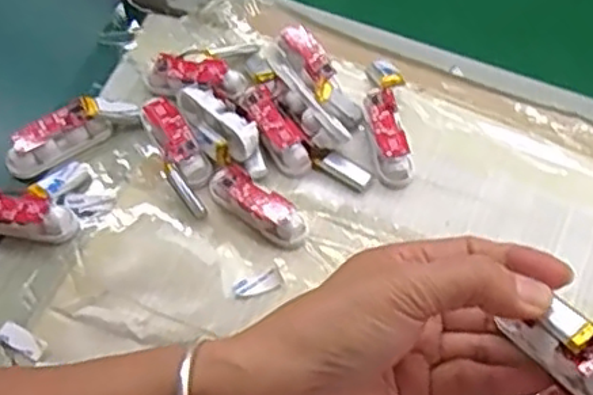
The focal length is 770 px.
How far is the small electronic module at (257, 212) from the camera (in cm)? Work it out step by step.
Edge pixels: (213, 174), (304, 240)
Real span: about 6.2 cm
Span in pixels = sqrt((304 - 213)^2 + (240 - 174)^2) = 112 px
Distance = focal length * real span / span in pixels = 770 * 6.2 / 112 = 42.6 cm
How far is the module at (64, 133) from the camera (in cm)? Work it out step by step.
Edge pixels: (8, 171), (135, 105)
Real span: about 8.3 cm
Span in pixels = sqrt((135 - 8)^2 + (171 - 105)^2) = 143 px
Distance = focal length * real span / span in pixels = 770 * 8.3 / 143 = 44.7 cm
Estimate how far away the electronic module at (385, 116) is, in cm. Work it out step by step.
Edge pixels: (381, 59), (393, 188)
Real span: about 7.6 cm
Span in pixels = sqrt((393 - 381)^2 + (188 - 59)^2) = 130 px
Distance = focal length * real span / span in pixels = 770 * 7.6 / 130 = 45.0 cm
